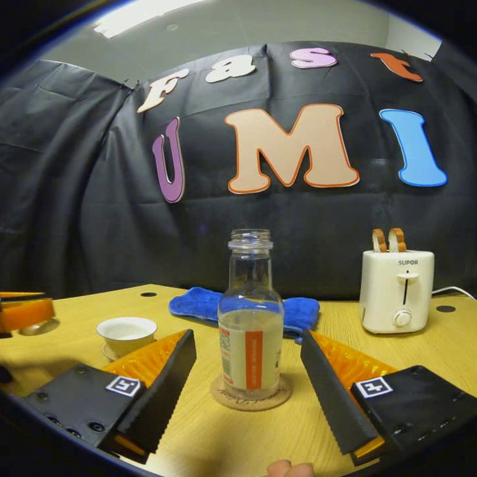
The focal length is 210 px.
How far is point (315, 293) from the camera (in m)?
0.616
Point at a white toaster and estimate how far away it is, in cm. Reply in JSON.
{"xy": [395, 292], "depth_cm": 31.2}
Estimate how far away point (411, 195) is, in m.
0.483
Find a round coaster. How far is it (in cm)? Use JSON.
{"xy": [277, 398], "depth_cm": 19.6}
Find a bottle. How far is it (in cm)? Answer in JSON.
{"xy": [251, 310], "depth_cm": 18.8}
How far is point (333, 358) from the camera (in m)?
0.106
